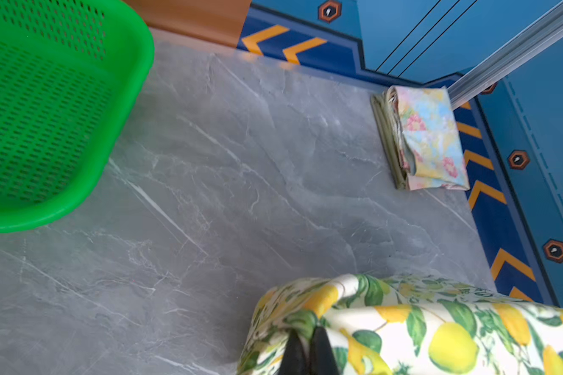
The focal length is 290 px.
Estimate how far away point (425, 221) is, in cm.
59.7
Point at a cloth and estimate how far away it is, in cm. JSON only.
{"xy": [416, 124], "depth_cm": 61.0}
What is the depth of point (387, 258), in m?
0.515
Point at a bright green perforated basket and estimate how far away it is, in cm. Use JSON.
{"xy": [32, 50], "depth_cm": 35.7}
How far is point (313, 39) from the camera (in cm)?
55.6
